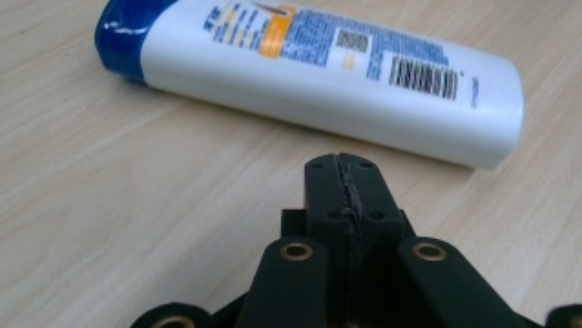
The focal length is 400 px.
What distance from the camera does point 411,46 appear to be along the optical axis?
6.20 inches

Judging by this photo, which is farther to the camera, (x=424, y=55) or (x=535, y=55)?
(x=535, y=55)

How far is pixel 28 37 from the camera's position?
0.618ft

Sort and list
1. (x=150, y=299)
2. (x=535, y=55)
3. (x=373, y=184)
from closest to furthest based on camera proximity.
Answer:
(x=373, y=184), (x=150, y=299), (x=535, y=55)

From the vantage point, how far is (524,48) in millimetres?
216

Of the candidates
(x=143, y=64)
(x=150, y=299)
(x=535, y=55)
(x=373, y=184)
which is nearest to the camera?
(x=373, y=184)

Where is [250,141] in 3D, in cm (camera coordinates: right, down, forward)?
(-1.7, -1.0, 17.0)

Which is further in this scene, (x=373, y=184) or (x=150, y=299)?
(x=150, y=299)

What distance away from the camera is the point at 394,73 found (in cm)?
15.0

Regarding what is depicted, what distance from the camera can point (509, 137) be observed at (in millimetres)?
149

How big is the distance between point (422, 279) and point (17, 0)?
0.23 metres

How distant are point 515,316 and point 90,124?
0.545ft

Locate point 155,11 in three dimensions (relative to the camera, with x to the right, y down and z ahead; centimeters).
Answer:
(-5.3, -5.9, 15.5)

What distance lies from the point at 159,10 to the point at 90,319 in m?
0.12

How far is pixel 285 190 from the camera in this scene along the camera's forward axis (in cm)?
16.0

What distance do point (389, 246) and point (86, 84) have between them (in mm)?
158

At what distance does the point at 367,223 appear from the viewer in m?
0.08

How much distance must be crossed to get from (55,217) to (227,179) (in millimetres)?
63

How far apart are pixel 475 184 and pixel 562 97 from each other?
0.266 ft

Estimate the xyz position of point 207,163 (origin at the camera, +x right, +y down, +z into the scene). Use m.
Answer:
(-0.034, 0.000, 0.163)

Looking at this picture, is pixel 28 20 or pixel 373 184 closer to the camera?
pixel 373 184

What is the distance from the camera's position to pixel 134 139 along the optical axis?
6.53 inches

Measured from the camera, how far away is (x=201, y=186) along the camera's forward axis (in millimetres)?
158
